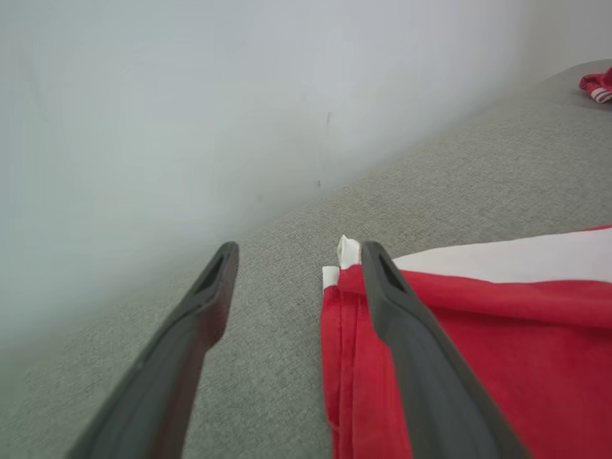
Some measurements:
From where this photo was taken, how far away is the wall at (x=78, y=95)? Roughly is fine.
225 millimeters

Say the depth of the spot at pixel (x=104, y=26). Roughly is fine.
215 millimeters

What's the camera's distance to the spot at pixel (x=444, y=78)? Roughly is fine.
454 millimeters

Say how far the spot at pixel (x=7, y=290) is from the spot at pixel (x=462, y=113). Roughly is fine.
626 millimeters

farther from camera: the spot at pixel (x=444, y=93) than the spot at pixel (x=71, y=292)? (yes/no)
yes

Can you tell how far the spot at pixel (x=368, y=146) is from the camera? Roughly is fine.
430 millimeters

